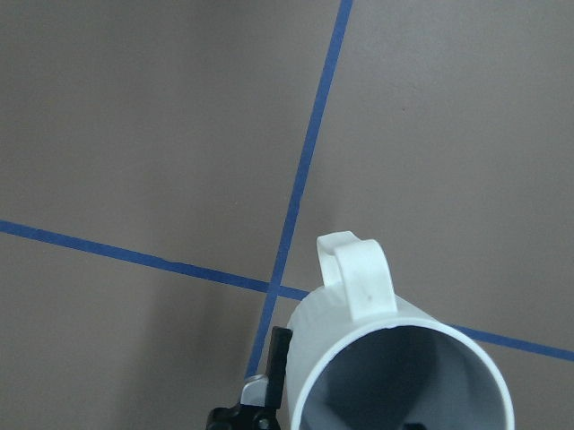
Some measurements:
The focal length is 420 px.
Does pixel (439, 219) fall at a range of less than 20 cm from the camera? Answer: nope
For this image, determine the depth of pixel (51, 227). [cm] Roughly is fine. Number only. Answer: 35
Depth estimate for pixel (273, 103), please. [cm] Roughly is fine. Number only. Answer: 36
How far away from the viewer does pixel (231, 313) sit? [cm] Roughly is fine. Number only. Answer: 38
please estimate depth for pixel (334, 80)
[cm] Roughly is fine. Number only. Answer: 36
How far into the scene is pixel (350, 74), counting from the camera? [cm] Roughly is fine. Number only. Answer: 36
